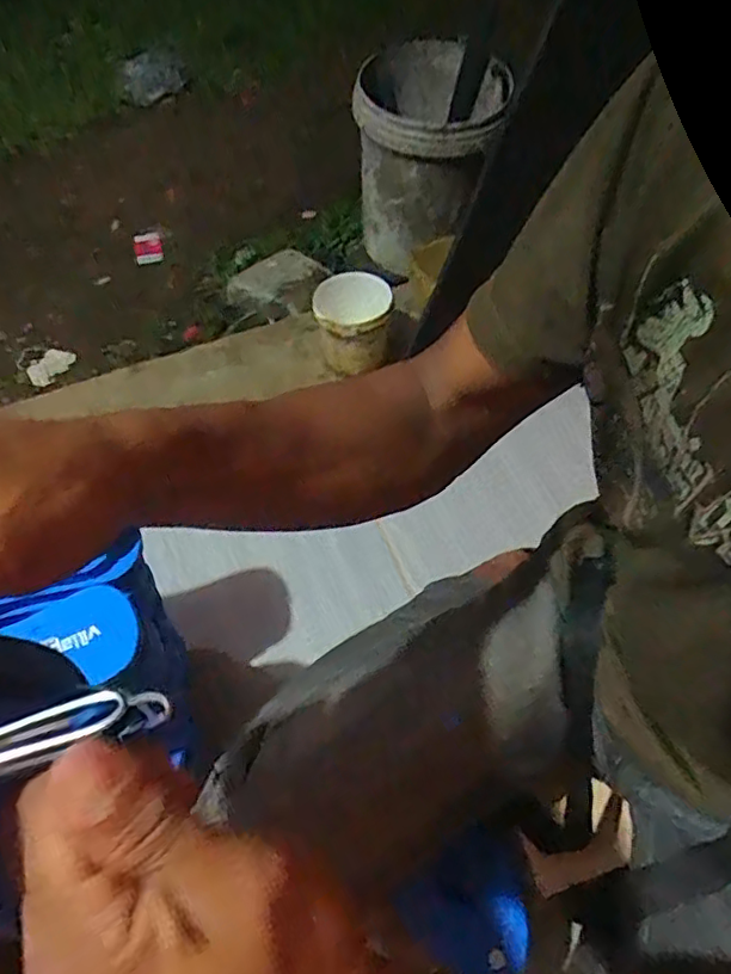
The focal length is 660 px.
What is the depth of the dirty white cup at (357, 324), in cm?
110.6
